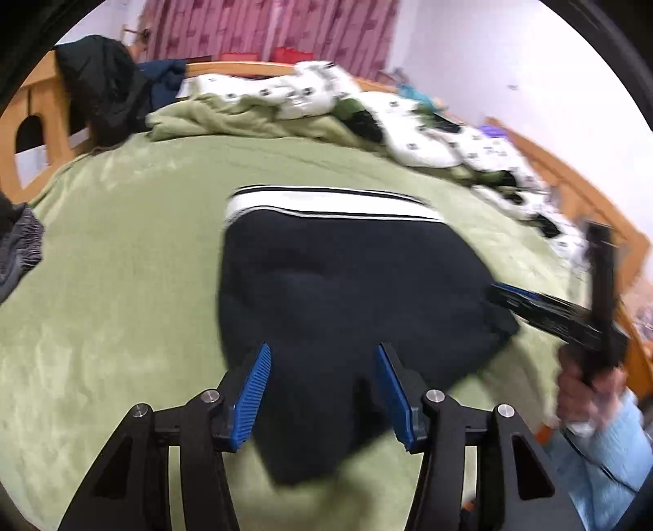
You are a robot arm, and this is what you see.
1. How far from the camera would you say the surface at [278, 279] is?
0.214 meters
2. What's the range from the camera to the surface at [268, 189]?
0.276 meters
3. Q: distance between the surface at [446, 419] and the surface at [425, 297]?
0.182 meters
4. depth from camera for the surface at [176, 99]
0.631 meters
